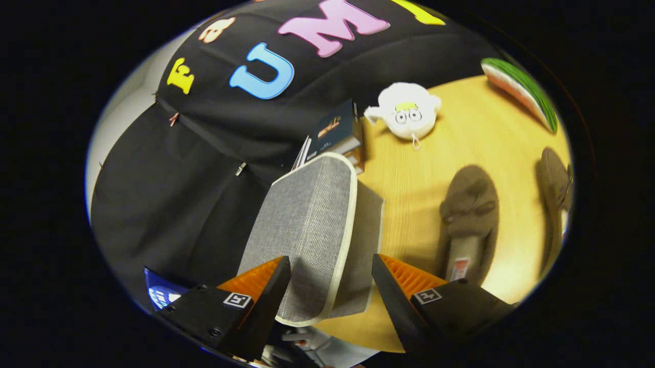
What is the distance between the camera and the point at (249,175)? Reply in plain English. Seen from the camera, the point at (249,175) lies at a depth of 110.2 centimeters.
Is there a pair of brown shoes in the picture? Yes, on the right side.
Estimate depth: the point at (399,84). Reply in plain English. The point at (399,84) is at a depth of 32.8 centimeters.
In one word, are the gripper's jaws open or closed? Open
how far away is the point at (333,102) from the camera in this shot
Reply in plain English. The point at (333,102) appears at a camera distance of 65.5 centimeters.
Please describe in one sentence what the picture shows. A fisheye view shows a gripper with orange-lined fingers in front of a grey fabric box on a wooden surface, with brown shoes, a white plush toy, books and a black cloth bearing colourful letters nearby.
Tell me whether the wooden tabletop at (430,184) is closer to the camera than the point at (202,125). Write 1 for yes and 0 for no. 1
